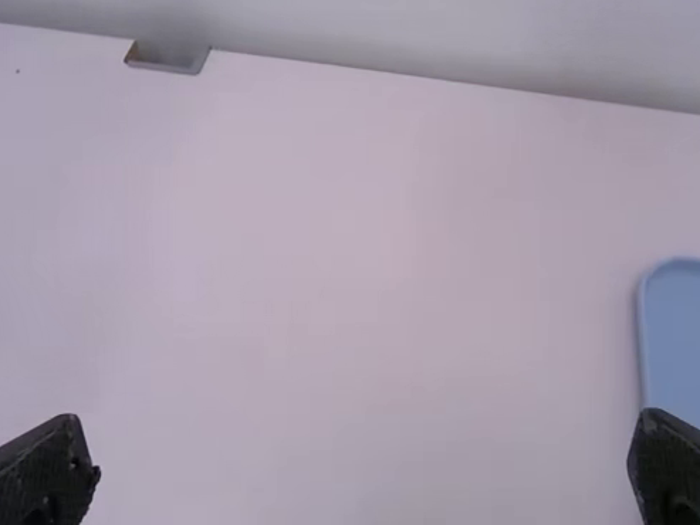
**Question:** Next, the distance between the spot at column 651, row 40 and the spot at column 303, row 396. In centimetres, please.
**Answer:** 35.6 cm

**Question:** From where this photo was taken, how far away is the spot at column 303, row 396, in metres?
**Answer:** I'd say 0.316 m.

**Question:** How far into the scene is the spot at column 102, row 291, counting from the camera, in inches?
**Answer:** Somewhere near 13.6 in.

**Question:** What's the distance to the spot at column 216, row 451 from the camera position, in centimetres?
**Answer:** It's 30.2 cm away.

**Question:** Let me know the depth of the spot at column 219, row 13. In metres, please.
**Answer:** Close to 0.447 m.

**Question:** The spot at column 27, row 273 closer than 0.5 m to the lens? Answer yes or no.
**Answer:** yes

